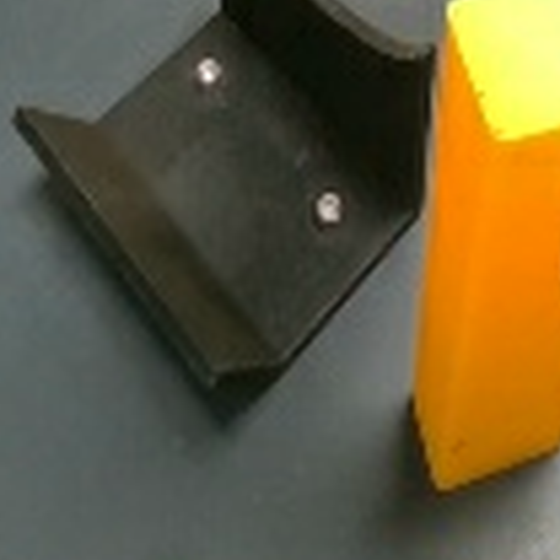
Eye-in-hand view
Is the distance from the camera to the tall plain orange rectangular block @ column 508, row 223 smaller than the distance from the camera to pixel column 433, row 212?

Yes

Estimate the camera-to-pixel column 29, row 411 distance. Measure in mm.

About 321 mm.

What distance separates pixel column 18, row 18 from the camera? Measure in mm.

Roughly 400 mm from the viewpoint.

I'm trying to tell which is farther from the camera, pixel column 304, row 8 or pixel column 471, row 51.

My answer is pixel column 304, row 8.

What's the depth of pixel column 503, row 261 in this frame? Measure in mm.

The depth is 198 mm.

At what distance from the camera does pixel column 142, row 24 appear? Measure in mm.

Depth: 394 mm.

